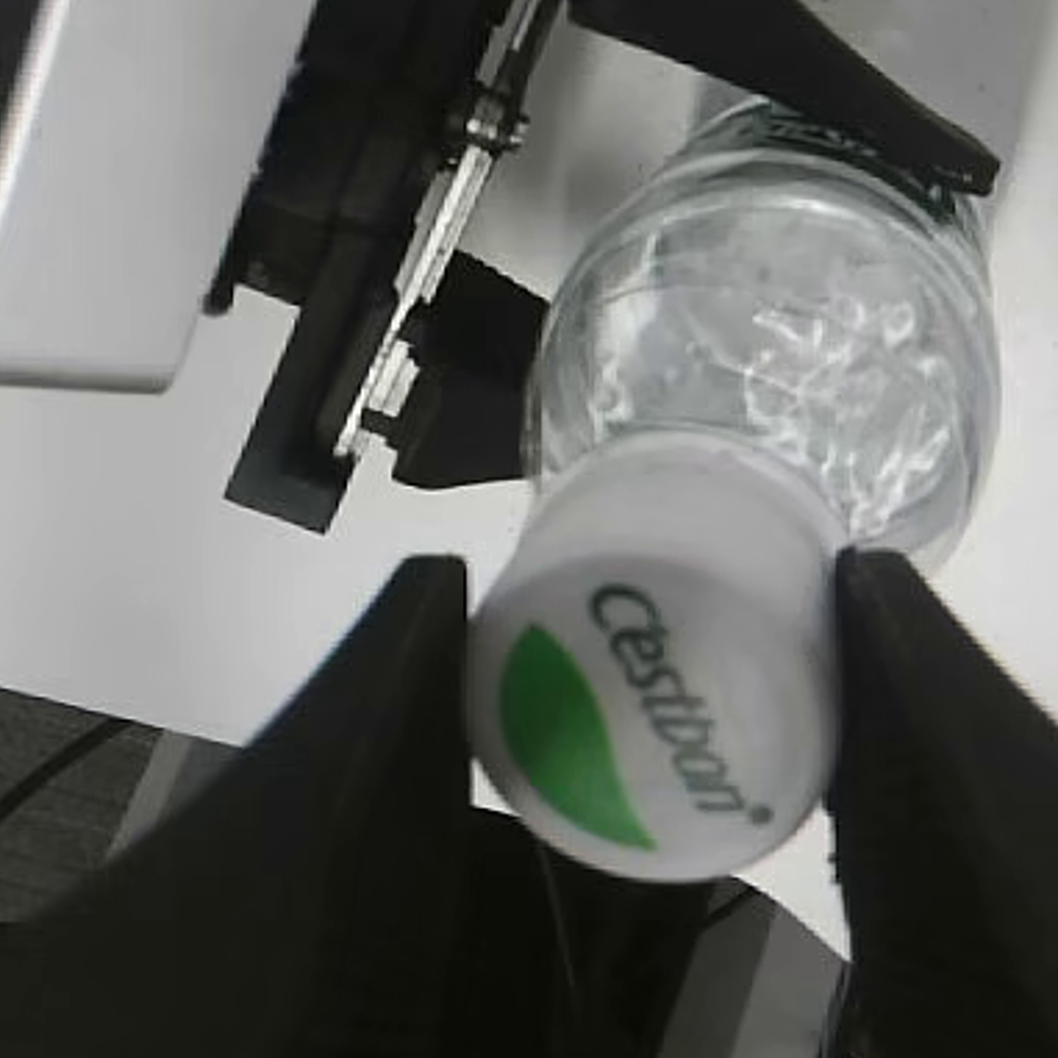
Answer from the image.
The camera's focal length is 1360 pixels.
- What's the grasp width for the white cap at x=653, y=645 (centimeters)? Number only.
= 2.8
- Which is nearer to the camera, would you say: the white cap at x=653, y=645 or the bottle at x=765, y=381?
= white cap
